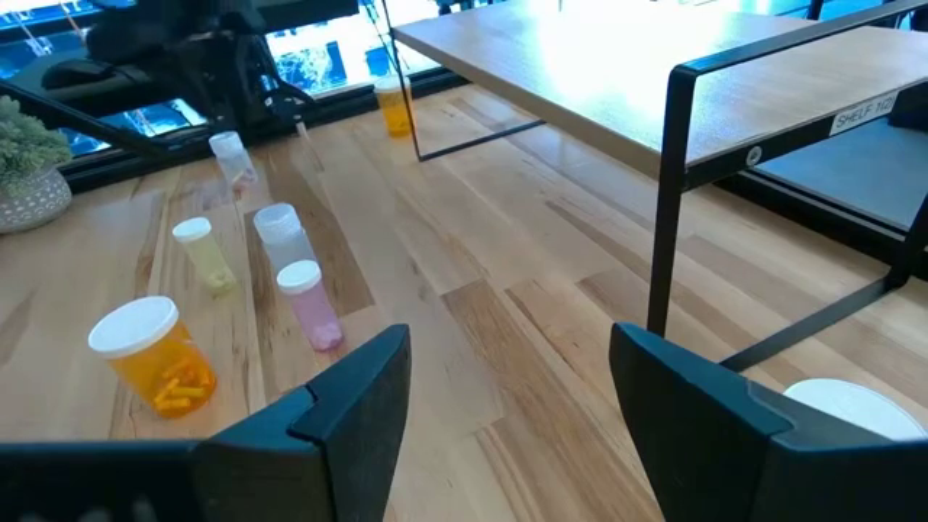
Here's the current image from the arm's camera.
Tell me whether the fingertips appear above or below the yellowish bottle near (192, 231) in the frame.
Below.
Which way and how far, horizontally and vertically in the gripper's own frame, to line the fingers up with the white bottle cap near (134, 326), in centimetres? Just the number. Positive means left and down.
20.4, 7.1
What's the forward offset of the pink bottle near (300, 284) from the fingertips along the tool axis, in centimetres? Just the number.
16.9
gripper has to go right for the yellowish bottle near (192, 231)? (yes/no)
No.
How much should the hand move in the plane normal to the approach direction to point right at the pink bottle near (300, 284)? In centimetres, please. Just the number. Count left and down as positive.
11.7, 5.8
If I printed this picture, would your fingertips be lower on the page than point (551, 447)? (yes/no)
No.
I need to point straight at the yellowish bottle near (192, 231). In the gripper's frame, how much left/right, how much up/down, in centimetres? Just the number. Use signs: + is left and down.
23.0, 4.8
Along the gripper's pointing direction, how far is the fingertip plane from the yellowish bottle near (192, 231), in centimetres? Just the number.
25.2
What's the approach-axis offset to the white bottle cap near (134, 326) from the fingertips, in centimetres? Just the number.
13.9
